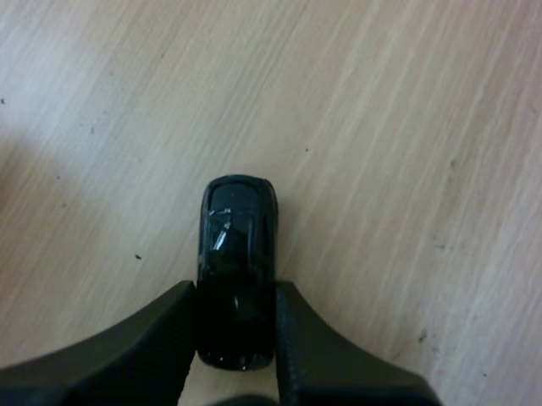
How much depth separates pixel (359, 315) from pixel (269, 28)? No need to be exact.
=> ~2 cm
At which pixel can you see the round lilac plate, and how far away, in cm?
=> I'd need a view that shows the round lilac plate, and this one doesn't.
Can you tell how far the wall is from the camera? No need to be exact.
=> I don't see a wall.
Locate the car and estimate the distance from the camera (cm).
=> (235, 271), 11 cm
